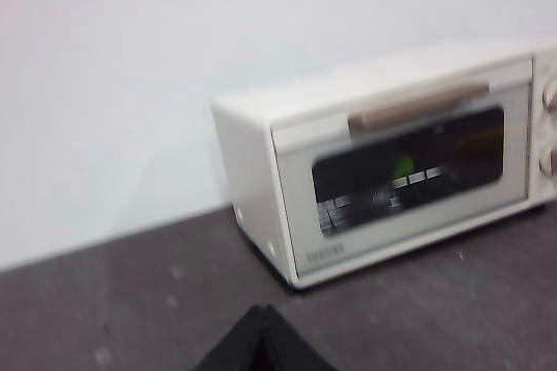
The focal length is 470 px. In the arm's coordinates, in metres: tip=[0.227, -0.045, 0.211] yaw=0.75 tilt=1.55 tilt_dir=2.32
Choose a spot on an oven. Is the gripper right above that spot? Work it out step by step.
Oven: pixel (399, 163)
Spot straight below the gripper: below the picture
Gap right in the picture ≈ 0.130 m
Gap up in the picture ≈ 0.365 m
Picture right, in the arm's axes = (cos(yaw), sin(yaw)) = (cos(0.75), sin(0.75)) = (0.732, 0.682)
Picture up, in the arm's axes = (-sin(yaw), cos(yaw)) = (-0.682, 0.732)
Move = gap right · picture right + gap up · picture up = 0.130 · (0.732, 0.682) + 0.365 · (-0.682, 0.732) = (-0.154, 0.356) m
Target = tip + move = (0.227, -0.045) + (-0.154, 0.356) = (0.073, 0.311) m
Distance to move = √((-0.154)² + 0.356²) = 0.388 m
Lined up (within 0.02 m)? 0.388 ≥ 0.02, so no
